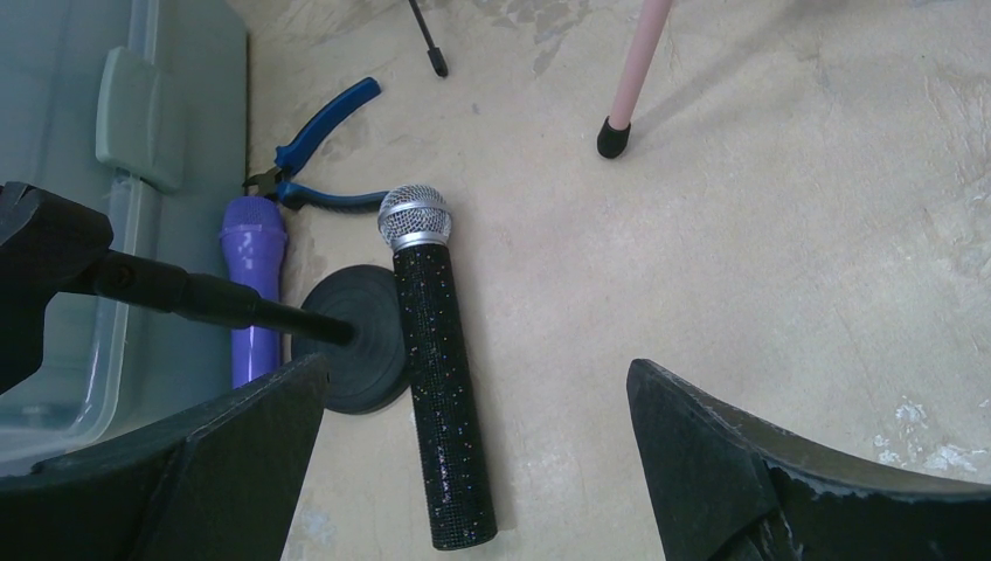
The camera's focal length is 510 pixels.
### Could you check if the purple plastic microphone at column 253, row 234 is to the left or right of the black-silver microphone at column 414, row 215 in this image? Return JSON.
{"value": "left"}

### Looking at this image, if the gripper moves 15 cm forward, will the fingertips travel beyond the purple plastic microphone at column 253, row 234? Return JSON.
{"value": false}

